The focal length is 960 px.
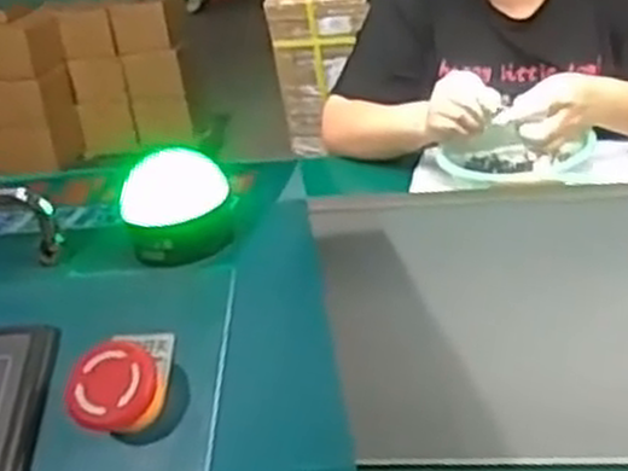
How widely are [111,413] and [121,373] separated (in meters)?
0.02

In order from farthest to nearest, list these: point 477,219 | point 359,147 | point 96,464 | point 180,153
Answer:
1. point 359,147
2. point 477,219
3. point 180,153
4. point 96,464

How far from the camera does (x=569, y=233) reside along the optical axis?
26.91 inches

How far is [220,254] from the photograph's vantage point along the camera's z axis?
0.49m

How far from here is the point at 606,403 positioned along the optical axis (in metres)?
0.73

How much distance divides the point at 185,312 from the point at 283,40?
1.87m

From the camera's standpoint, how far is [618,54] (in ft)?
4.17

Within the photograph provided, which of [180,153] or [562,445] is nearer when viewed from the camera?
[180,153]

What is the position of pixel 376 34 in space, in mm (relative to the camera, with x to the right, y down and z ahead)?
(86, -283, 1332)

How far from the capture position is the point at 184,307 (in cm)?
47.7

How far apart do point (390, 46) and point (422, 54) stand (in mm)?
46

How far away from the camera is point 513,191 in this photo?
67.9 cm

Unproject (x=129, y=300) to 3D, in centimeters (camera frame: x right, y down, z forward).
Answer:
(-8.6, 2.9, 48.9)

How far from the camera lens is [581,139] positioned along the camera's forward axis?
3.547 ft

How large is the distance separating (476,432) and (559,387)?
0.07 m

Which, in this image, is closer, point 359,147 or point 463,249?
point 463,249

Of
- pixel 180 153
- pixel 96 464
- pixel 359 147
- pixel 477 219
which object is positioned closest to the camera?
pixel 96 464

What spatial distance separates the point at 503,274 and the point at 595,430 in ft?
0.49

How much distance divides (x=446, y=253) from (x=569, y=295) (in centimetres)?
10.3

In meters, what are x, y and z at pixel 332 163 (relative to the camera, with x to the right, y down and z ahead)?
(0.027, -0.099, 1.322)

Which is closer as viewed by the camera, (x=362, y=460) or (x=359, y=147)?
(x=362, y=460)

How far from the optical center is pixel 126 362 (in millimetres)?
444

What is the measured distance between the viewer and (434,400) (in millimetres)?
711
